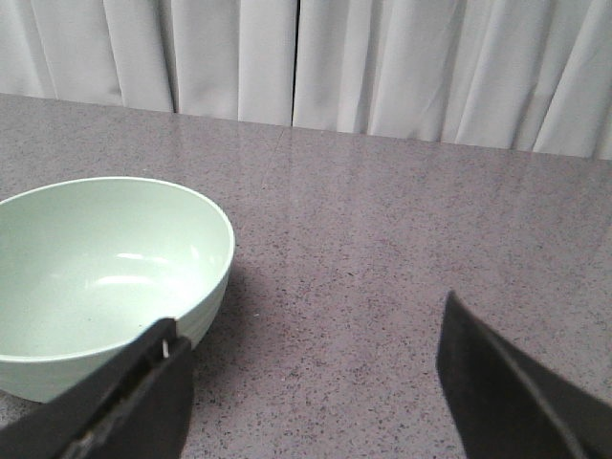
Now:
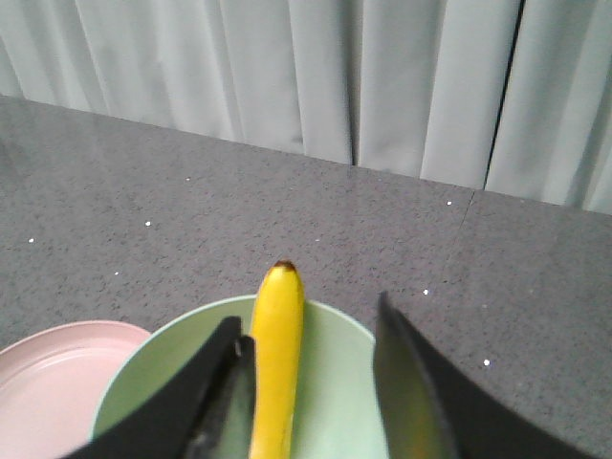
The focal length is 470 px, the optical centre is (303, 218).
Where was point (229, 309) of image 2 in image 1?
[57, 192]
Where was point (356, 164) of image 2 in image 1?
[177, 112]
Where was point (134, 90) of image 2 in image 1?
out of view
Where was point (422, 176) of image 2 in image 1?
[239, 118]
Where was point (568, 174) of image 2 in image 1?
[353, 106]
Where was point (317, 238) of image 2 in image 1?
[144, 168]
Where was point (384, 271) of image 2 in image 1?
[211, 186]
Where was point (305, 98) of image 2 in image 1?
[118, 44]
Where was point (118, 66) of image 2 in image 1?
out of view
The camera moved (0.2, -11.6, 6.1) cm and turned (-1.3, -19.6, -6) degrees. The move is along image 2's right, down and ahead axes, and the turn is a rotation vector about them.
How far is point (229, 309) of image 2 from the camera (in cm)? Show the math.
Match in image 1: (57, 192)
Lens distortion: small
With the camera's turn undone = (57, 192) rotated by (1.3, 19.6, 6) degrees = (240, 169)
Disparity in y = 169 - 309 = -140 px
Pixels from centre = 169 - 218 = -49 px
Depth = (focal length × move down - pixels from centre × move ahead) / disparity = (470 × (-11.6) - (-49) × 6.1) / (-140) = (-5452 - (-298.9)) / (-140) = -5153.1 / (-140) = 36.8 cm
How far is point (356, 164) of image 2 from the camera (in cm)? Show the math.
Match in image 1: (177, 112)
Lens distortion: small
With the camera's turn undone = (177, 112) rotated by (1.3, 19.6, 6) degrees = (352, 100)
Disparity in y = 100 - 164 = -64 px
Pixels from centre = 100 - 218 = -118 px
Depth = (focal length × move down - pixels from centre × move ahead) / disparity = (470 × (-11.6) - (-118) × 6.1) / (-64) = (-5452 - (-719.8)) / (-64) = -4732.2 / (-64) = 73.9 cm
